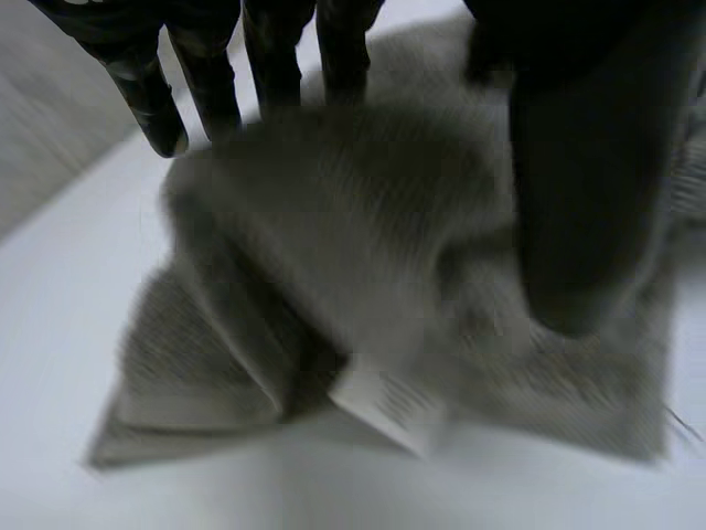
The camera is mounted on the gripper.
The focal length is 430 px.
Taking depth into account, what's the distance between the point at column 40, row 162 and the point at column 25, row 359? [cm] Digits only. 31.4
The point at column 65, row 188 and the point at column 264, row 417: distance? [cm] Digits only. 50.7
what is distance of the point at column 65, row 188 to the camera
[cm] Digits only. 56.0
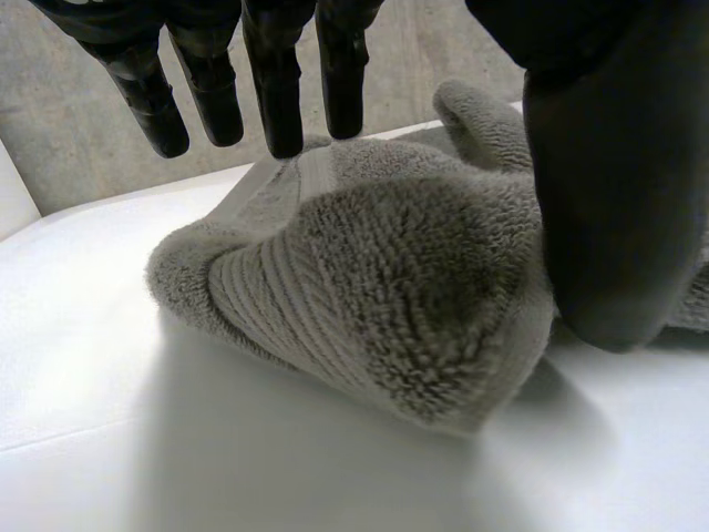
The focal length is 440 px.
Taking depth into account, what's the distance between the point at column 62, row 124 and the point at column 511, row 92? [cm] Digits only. 65.0
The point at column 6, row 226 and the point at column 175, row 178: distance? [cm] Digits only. 21.1
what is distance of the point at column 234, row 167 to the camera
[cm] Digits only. 63.0
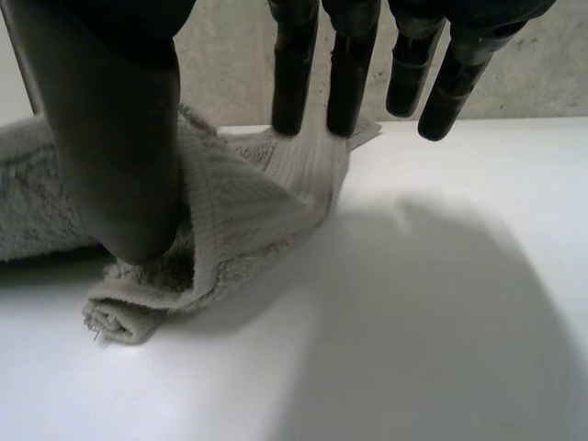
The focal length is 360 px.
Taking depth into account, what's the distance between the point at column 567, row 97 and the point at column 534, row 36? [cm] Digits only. 10.5
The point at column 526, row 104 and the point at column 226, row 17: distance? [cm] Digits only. 51.9
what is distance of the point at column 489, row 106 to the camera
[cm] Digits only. 57.0
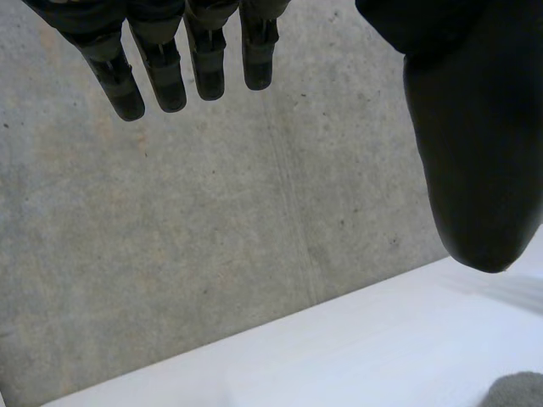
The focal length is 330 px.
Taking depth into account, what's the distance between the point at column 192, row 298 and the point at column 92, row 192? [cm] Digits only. 26.1
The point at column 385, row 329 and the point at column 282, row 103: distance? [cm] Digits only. 45.5
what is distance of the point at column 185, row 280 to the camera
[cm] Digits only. 62.7
